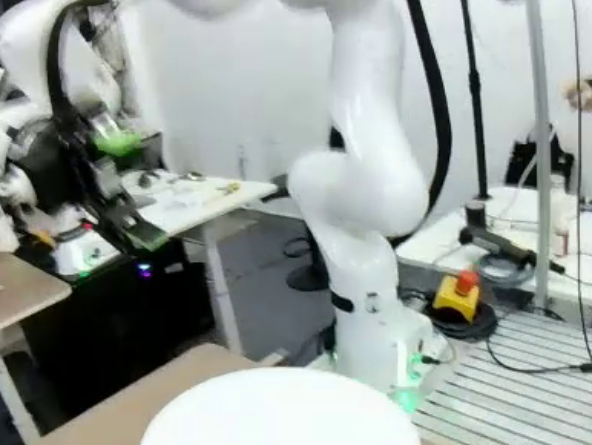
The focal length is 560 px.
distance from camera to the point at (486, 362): 93.2 cm
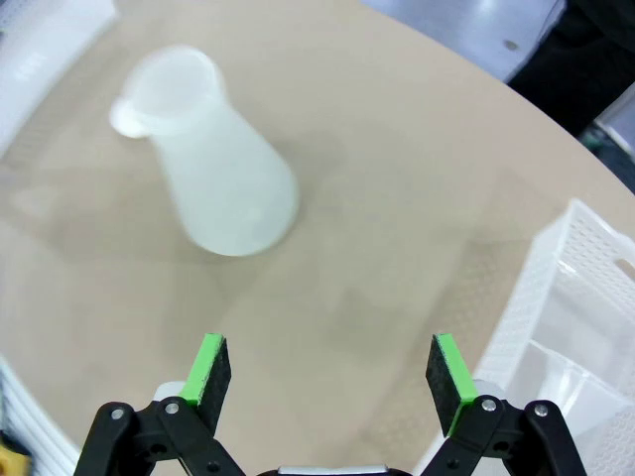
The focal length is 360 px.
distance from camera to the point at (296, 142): 32.4 cm
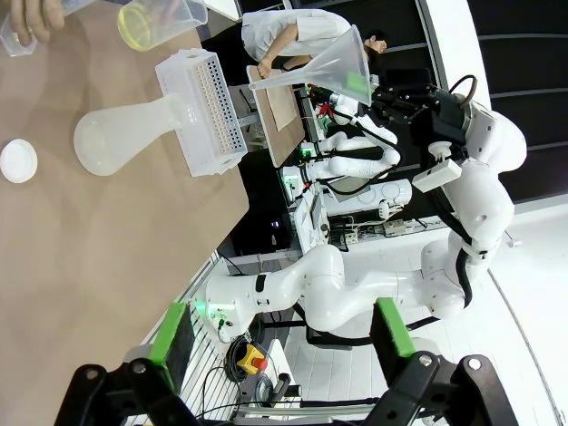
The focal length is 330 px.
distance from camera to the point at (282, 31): 160.2 cm
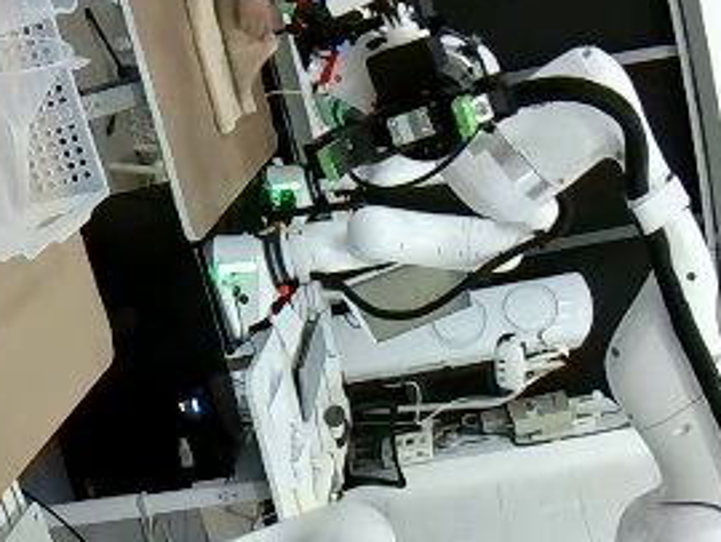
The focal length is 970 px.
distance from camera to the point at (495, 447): 506.0 cm
